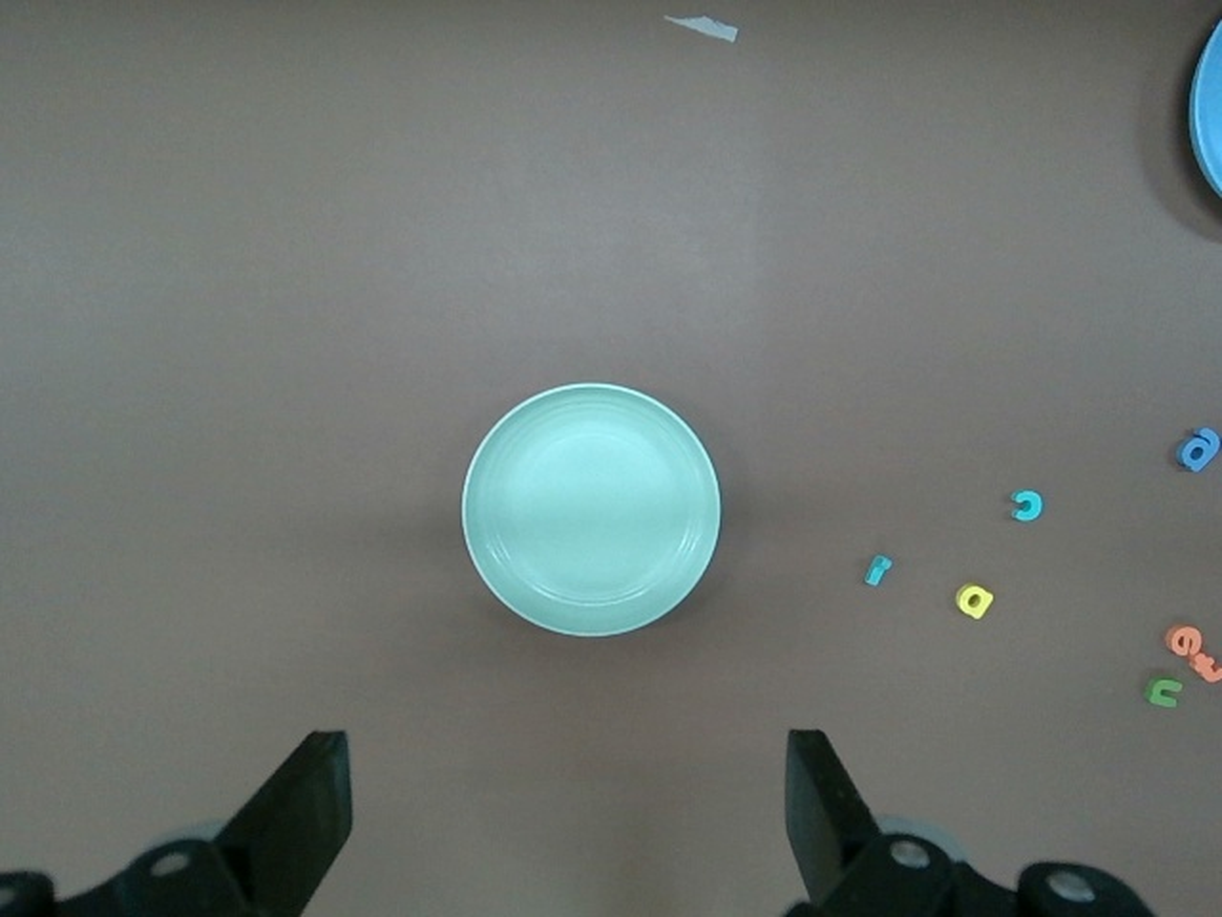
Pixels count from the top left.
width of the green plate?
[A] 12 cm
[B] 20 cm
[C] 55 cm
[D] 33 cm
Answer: [B] 20 cm
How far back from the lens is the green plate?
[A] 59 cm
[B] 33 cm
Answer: [A] 59 cm
